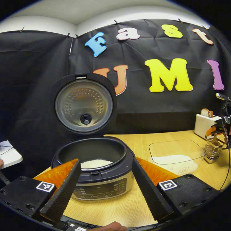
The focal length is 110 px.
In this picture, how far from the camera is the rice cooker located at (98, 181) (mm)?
135 millimetres

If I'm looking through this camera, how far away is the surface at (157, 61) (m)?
0.58 metres

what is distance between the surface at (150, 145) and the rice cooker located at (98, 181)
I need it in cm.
44 centimetres

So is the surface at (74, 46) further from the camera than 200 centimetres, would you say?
no

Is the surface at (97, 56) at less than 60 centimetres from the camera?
no

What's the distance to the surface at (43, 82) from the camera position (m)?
0.69 metres

